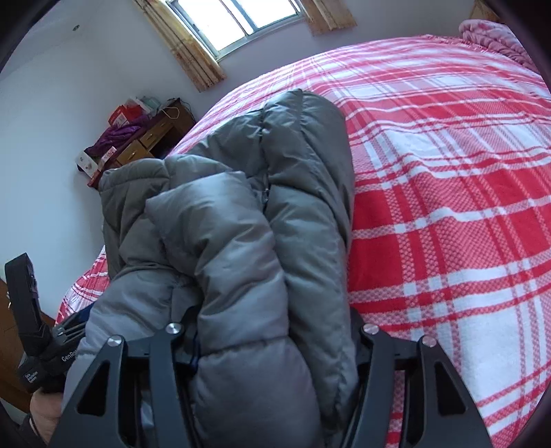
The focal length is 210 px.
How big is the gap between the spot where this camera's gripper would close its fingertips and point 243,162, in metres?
0.09

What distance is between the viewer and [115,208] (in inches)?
5.63

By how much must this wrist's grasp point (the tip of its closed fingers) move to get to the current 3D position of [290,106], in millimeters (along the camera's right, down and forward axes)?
(14, -131, 7)

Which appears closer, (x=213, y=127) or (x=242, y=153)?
(x=242, y=153)

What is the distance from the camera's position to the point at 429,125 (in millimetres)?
146

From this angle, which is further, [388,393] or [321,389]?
[321,389]

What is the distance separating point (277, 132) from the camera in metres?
0.13

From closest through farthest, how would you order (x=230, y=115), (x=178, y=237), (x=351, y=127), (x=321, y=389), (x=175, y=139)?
(x=321, y=389), (x=178, y=237), (x=351, y=127), (x=230, y=115), (x=175, y=139)

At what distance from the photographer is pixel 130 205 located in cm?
13.6

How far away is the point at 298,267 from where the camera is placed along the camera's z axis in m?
0.09

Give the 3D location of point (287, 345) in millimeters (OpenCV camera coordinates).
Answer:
(7, 43, 74)

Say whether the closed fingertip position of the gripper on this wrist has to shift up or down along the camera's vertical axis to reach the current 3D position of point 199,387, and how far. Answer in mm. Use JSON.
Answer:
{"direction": "down", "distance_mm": 23}

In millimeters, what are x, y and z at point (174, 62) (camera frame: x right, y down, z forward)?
(-961, -1743, 1466)

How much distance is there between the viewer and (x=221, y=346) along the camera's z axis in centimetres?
7.1

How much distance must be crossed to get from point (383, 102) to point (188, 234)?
0.905 feet

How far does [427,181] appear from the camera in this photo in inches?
4.44

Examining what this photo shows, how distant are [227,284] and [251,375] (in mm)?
37

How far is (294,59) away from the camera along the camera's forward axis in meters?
1.41

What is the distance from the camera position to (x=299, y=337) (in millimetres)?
80

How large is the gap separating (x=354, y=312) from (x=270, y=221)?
0.06 meters

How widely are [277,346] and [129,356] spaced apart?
0.200 feet

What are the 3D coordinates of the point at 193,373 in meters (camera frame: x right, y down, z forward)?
(-0.030, 0.056, 0.068)

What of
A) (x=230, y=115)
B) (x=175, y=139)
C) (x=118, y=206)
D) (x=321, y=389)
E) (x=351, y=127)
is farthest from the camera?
(x=175, y=139)

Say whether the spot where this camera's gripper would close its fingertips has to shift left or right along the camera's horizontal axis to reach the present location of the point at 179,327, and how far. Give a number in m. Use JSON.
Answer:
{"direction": "left", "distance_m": 0.040}

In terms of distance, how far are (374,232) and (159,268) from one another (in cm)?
14.0

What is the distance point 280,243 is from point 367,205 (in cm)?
7.8
